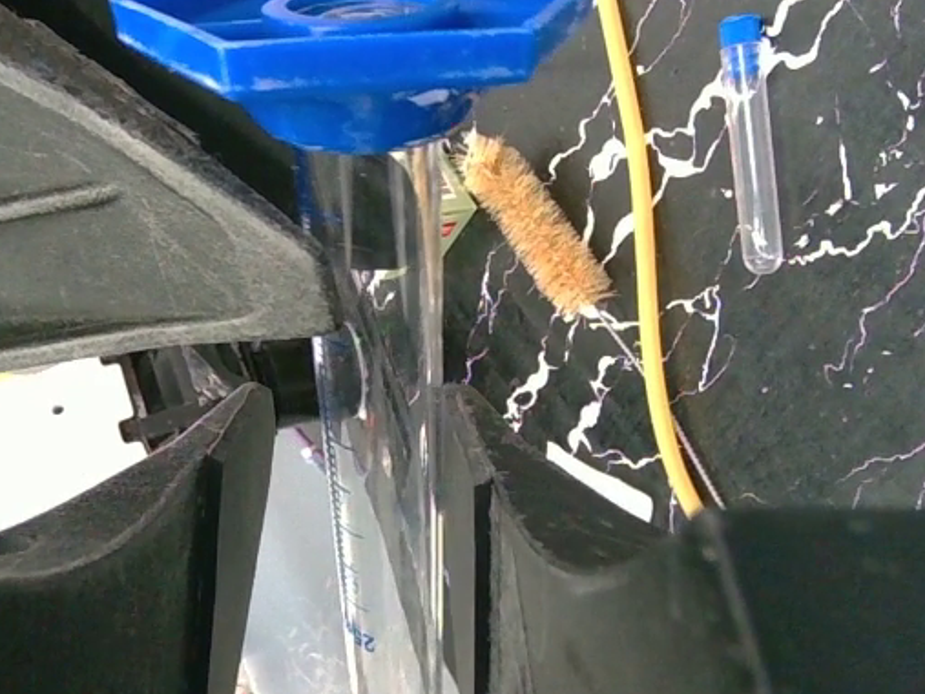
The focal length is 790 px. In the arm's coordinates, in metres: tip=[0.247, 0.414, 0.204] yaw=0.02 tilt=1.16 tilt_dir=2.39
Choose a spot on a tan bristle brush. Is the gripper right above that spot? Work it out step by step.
Tan bristle brush: at (502, 183)
Where the gripper would land: (863, 305)
Gap right in the image ≈ -0.144 m
Gap up in the image ≈ 0.035 m
Image right, in the arm's axes = (cos(yaw), sin(yaw)) = (cos(0.02), sin(0.02)) = (1.000, 0.020)
Image up, in the arm's axes = (-sin(yaw), cos(yaw)) = (-0.020, 1.000)
Move = gap right × image right + gap up × image up = -0.144 × (1.000, 0.020) + 0.035 × (-0.020, 1.000) = (-0.145, 0.032) m
Goal = tip + move = (0.247, 0.414) + (-0.145, 0.032) = (0.102, 0.446) m
Length of the move = √((-0.145)² + 0.032²) = 0.148 m
Lined up (within 0.02 m)? 0.148 ≥ 0.02, so no
